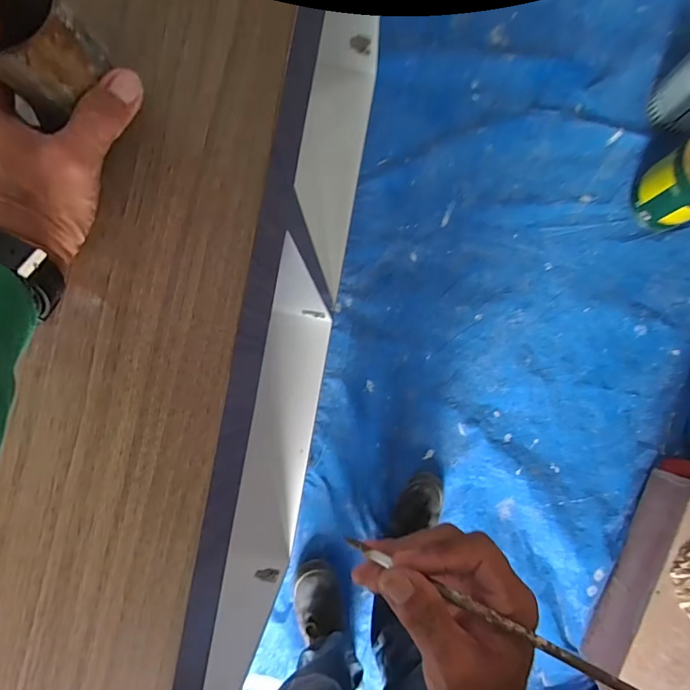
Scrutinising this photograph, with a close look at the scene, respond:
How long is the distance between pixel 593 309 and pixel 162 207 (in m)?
1.06

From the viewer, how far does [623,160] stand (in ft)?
3.54

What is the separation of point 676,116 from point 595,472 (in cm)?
88.5

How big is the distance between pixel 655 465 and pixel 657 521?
0.593ft

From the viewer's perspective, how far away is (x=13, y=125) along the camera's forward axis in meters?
0.27

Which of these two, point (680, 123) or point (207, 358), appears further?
point (680, 123)

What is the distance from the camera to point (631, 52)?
3.541ft

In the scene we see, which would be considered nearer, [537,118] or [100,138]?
[100,138]

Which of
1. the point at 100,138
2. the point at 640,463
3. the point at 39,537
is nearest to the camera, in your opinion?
the point at 100,138

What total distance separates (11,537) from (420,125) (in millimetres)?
1108

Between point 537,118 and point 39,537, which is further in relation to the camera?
point 537,118

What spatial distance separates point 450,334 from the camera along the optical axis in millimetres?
1069

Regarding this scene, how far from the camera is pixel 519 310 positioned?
1.07 metres

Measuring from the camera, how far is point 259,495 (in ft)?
3.41

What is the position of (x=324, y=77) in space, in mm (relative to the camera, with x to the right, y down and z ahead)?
(-39, -593, 1025)

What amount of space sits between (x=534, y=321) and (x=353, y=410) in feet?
1.65

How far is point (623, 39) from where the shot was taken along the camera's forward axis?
3.572 feet

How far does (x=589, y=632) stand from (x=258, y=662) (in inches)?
31.36

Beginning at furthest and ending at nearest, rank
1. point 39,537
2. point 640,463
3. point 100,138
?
point 640,463 → point 39,537 → point 100,138

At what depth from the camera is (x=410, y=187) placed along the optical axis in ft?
3.62

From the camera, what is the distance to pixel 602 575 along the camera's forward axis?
98.7cm

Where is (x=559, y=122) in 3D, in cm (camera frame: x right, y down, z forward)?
(54.3, -55.8, 109.5)

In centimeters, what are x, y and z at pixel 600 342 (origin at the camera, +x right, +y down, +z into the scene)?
(64.3, -0.6, 105.3)
